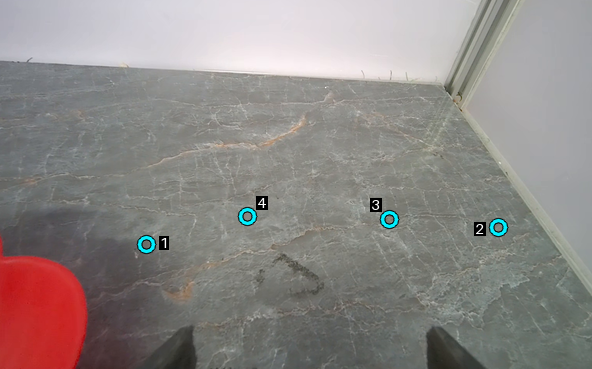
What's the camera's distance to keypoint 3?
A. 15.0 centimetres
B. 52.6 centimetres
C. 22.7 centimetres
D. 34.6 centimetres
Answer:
C.
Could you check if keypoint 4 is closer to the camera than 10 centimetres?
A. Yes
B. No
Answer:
B.
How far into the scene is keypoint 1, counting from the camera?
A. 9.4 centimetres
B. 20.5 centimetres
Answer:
B.
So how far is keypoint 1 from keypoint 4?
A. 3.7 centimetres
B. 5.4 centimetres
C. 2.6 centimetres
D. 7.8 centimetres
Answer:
D.
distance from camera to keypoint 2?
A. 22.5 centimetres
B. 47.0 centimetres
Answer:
A.
